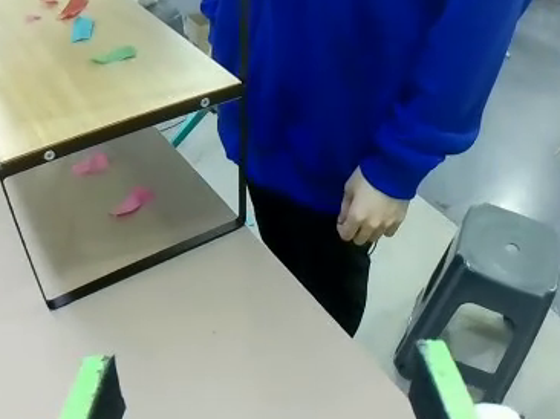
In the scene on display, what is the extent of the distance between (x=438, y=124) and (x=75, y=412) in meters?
0.54

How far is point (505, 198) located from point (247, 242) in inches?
61.79

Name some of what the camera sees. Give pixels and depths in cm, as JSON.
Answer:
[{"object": "black stool", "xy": [481, 298], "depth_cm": 114.8}, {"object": "shelf", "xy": [83, 83], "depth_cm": 43.1}]

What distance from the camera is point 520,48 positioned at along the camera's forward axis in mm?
2855

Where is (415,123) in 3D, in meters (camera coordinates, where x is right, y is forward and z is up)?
(0.152, 0.599, 0.096)

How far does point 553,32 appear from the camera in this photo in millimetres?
3103

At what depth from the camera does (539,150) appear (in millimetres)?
2099

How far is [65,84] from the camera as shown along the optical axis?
42.9 centimetres

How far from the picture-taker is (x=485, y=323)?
1452 millimetres

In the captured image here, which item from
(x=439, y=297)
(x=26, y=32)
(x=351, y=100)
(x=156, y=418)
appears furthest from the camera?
(x=439, y=297)

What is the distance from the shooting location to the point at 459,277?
1.15m

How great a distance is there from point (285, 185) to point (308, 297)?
1.047ft

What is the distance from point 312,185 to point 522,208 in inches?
52.37

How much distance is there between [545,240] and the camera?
1.21 metres

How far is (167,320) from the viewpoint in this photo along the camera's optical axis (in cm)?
46.0

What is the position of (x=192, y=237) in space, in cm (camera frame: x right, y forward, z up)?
(-8.5, 52.9, -2.7)

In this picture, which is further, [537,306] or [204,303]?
[537,306]

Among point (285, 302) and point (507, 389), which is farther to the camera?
point (507, 389)
